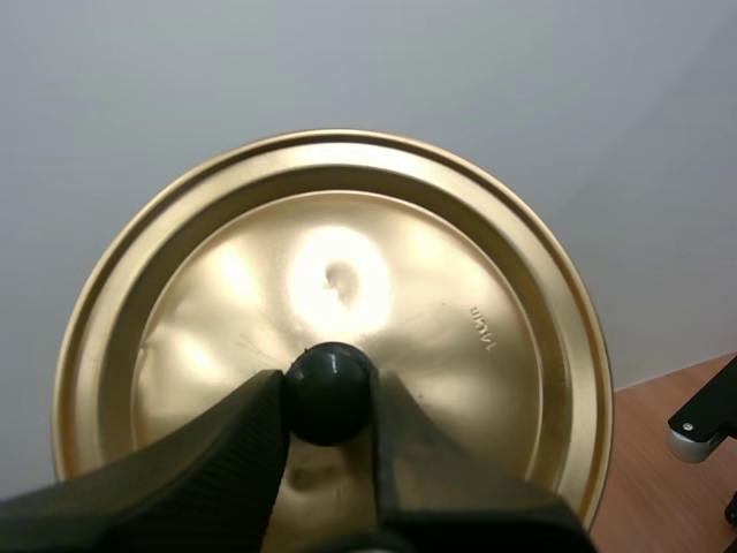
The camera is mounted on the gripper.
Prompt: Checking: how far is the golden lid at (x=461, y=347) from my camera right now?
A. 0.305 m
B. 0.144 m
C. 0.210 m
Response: B

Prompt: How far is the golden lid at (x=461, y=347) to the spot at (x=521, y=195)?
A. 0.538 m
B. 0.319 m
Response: B

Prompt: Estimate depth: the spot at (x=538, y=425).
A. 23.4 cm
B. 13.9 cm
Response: B

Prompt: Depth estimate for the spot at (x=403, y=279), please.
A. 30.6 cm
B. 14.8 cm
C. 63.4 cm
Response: B

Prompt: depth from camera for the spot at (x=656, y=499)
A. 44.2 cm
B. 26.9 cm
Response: A

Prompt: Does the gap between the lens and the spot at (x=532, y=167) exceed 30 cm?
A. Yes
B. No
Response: A

